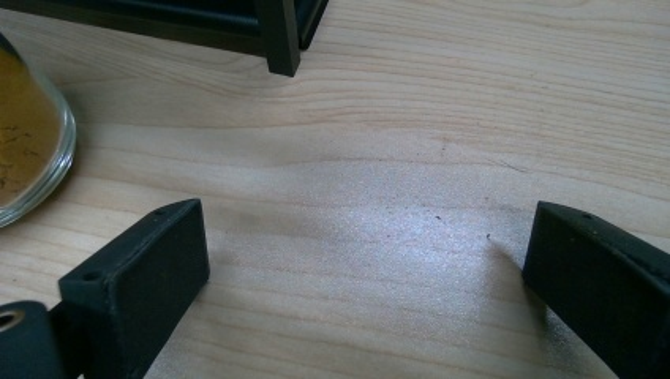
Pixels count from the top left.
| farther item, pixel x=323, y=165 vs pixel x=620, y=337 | Pixel x=323, y=165. |
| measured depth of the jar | 13.2 cm. |
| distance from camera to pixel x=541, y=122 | 16.0 cm. |
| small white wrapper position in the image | Not in this picture. |
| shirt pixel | No shirt in view. |
